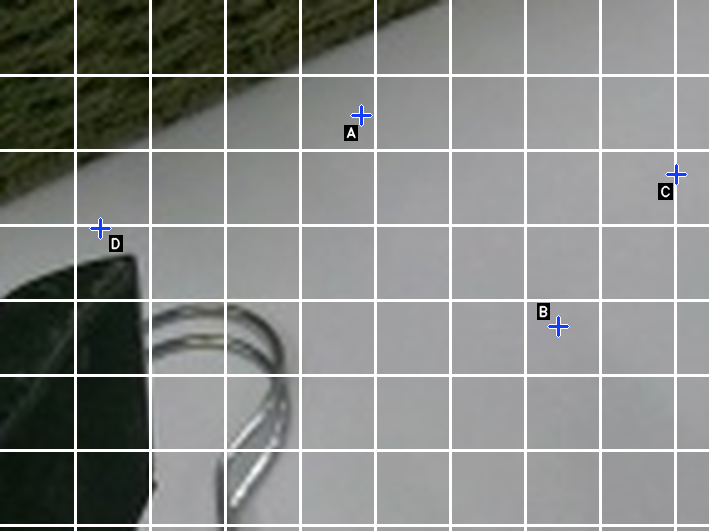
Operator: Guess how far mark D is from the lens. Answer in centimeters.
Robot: 28.5
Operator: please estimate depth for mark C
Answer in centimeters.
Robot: 26.4
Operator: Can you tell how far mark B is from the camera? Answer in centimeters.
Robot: 24.0
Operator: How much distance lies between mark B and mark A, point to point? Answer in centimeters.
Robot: 9.2
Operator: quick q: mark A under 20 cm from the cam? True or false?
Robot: false
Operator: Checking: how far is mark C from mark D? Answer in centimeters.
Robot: 14.9
